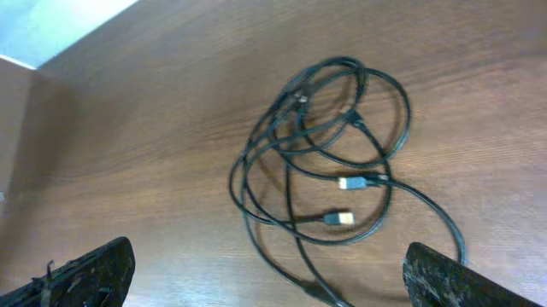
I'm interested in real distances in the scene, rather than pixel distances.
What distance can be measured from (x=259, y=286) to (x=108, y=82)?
1.917 feet

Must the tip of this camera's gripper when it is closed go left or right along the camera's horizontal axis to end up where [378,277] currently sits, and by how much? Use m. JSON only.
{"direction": "right", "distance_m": 0.112}

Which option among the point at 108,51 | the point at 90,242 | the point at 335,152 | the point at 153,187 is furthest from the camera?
the point at 108,51

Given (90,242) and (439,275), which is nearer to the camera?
(439,275)

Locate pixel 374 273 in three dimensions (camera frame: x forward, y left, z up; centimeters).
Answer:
(29.0, -10.9, -12.7)

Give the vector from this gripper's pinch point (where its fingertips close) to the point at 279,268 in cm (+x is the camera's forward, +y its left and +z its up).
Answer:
(24.8, -1.0, -10.8)

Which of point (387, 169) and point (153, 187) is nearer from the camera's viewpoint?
point (387, 169)

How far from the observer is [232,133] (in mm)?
426

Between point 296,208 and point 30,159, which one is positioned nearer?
point 296,208

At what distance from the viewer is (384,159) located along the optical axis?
1.004 ft

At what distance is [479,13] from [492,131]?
0.133m

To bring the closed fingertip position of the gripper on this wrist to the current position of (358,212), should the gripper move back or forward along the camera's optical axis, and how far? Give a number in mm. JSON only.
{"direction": "forward", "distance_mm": 216}

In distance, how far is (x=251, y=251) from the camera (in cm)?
36.6

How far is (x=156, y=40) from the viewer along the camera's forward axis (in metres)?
0.588

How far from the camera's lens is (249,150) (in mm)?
403

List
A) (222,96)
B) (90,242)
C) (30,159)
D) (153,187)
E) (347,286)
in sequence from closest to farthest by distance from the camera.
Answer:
(347,286)
(222,96)
(153,187)
(90,242)
(30,159)

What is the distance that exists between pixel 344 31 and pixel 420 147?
0.608 feet

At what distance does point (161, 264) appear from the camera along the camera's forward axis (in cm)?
44.0

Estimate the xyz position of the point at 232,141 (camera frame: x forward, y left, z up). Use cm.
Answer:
(42.3, 5.8, 1.7)

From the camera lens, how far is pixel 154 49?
0.586 metres

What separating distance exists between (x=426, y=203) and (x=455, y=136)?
74 millimetres

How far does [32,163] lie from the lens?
2.489 ft

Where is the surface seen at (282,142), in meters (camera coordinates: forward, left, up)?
(0.377, -0.015, 0.014)

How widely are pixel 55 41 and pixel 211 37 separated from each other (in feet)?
1.955

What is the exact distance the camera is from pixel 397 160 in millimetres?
303

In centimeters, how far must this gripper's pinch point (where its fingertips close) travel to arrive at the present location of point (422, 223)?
24.1

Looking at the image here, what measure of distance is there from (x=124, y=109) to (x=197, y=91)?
21.3cm
